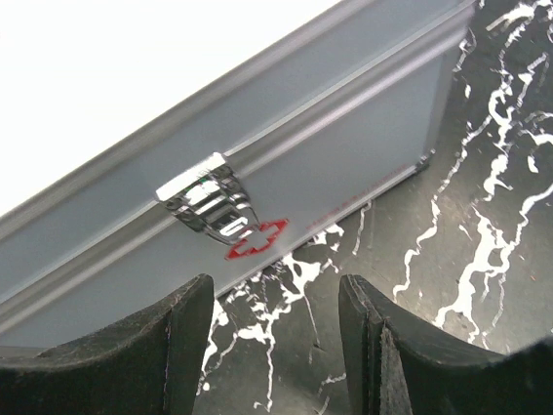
### How far is the latch from my fingertips?
[A] 12 mm
[B] 41 mm
[C] 22 mm
B

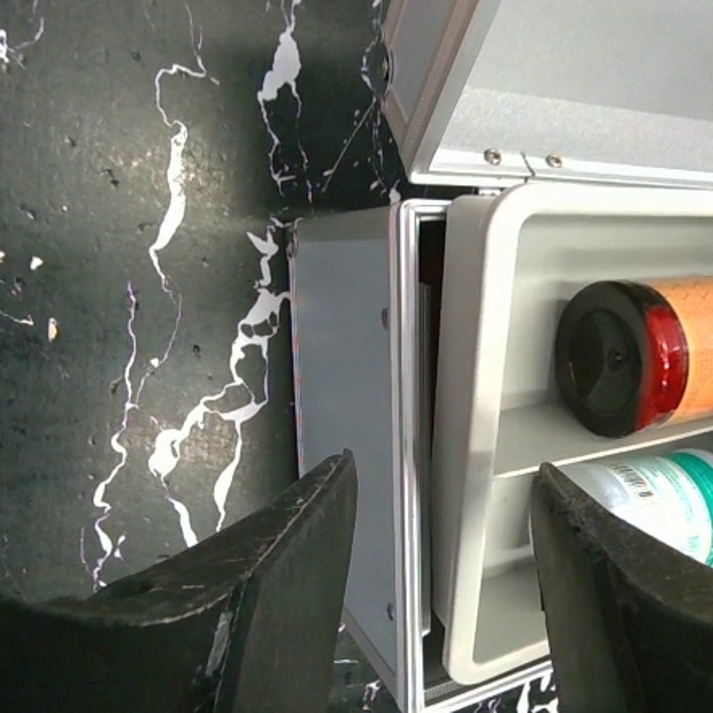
### How far is the white plastic bottle from my fingertips?
[A] 104 mm
[B] 55 mm
A

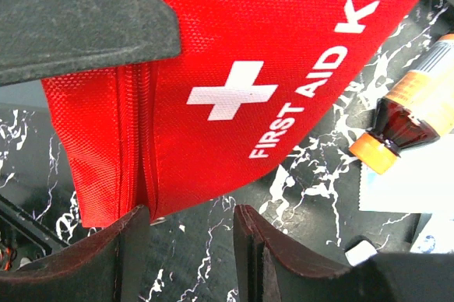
### How far is the red pouch from my fingertips?
[A] 42 mm
[B] 27 mm
A

